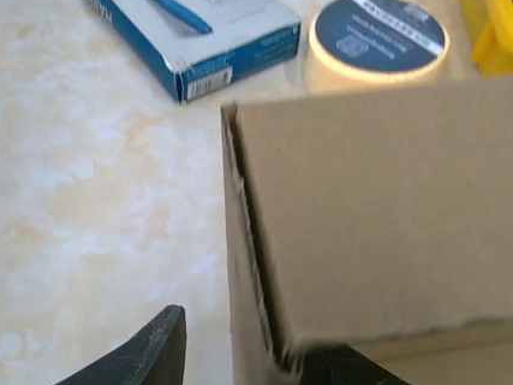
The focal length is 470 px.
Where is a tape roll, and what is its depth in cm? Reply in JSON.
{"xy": [371, 40], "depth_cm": 33.9}
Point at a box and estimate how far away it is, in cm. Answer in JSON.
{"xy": [206, 25], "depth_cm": 35.4}
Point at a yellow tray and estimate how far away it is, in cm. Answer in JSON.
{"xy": [507, 48], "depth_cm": 31.4}
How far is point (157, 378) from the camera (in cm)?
9.9
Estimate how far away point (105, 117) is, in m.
0.355
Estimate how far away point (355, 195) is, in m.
0.105
